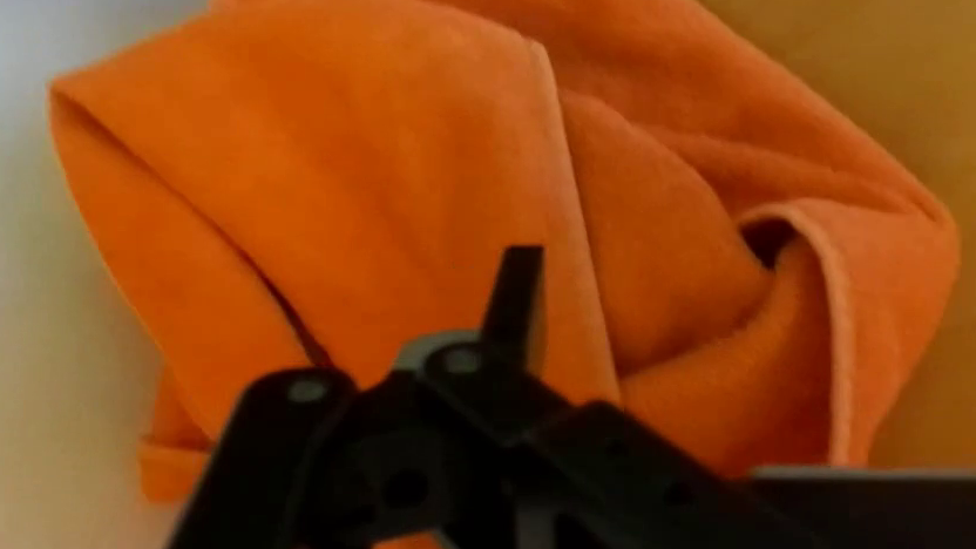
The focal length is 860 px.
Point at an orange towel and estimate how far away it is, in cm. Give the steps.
Position in the image: (446, 92)
Edges: (59, 154), (845, 120)
Apparent size = √((845 - 59)² + (154 - 120)²) = 787 px
True size ≈ 26.8 cm
Depth = focal length · true size / apparent size = 860 · 26.8 / 787 = 29.3 cm
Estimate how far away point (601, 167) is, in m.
0.28
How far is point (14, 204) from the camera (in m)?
0.45
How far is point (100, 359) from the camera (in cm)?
43.7
